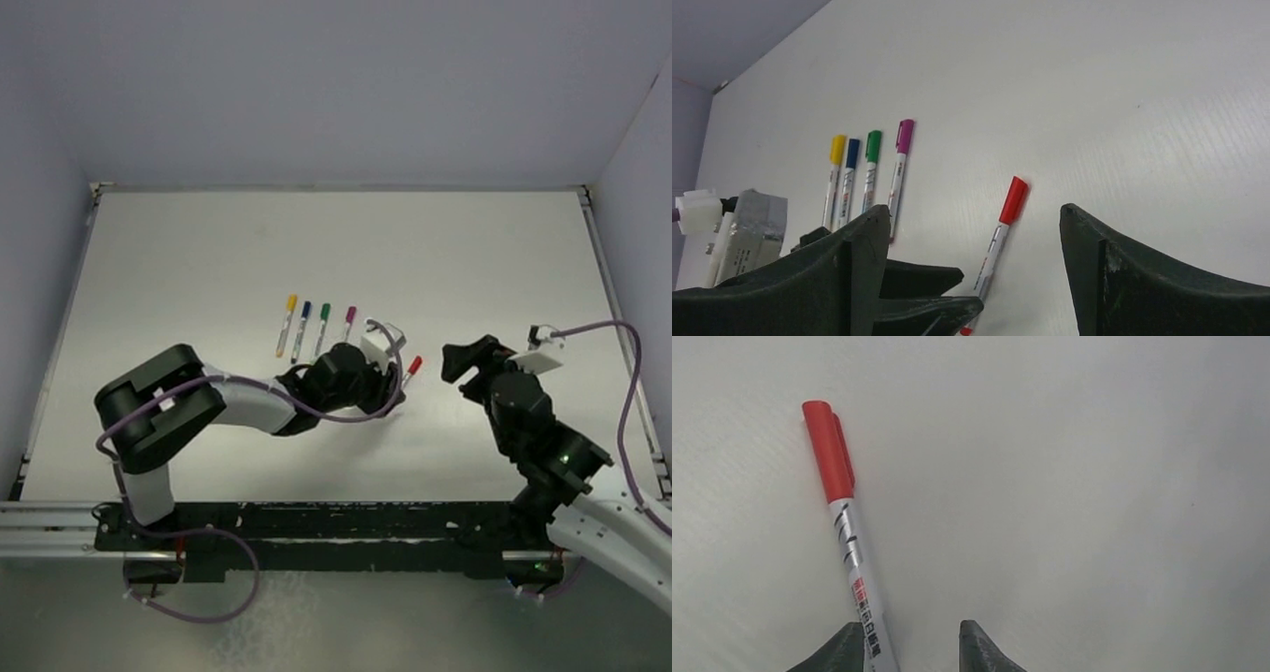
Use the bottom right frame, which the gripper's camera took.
Straight-line range from the fingertips to the red pen at (859, 575): 4 cm.
The left/right gap between the gripper fingers and the red cap at (830, 451) measures 3 cm to the left.
The gripper's remaining advance to be level with the red cap at (830, 451) is 6 cm.
